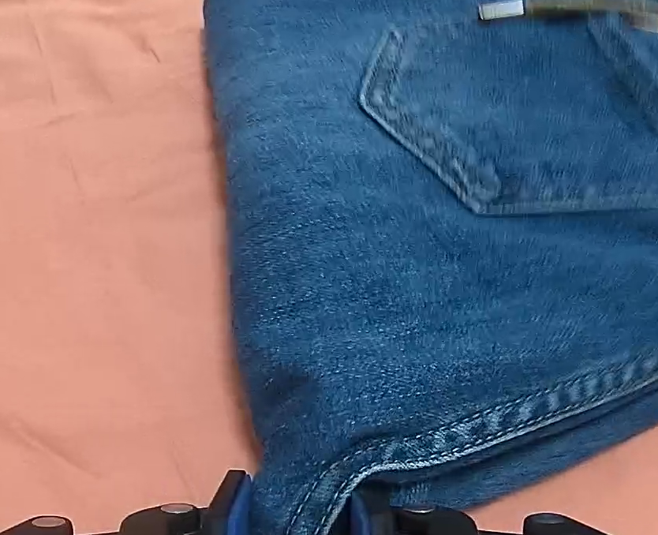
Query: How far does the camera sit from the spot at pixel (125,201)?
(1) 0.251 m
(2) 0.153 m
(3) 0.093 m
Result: (1)
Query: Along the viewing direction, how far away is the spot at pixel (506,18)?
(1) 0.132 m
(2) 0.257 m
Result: (2)
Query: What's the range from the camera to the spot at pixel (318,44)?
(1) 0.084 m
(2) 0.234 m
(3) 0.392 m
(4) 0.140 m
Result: (2)
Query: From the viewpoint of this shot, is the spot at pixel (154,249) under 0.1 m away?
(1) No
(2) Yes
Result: (1)
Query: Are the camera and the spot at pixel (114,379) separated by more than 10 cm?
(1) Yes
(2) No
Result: (1)
